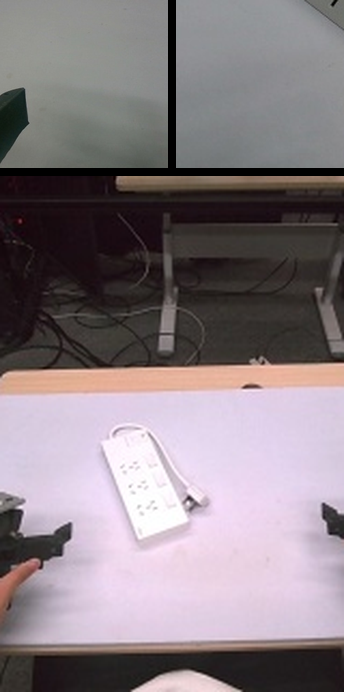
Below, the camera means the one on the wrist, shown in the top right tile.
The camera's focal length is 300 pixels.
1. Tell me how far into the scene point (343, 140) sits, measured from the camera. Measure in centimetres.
I'd estimate 15.6 cm.
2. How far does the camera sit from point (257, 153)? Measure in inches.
The depth is 5.4 in.
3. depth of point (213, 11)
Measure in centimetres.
It's about 17.6 cm away.
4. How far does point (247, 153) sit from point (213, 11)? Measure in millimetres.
88 mm or so.
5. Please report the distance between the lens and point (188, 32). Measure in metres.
Depth: 0.162 m.
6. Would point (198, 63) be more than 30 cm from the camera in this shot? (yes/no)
No.
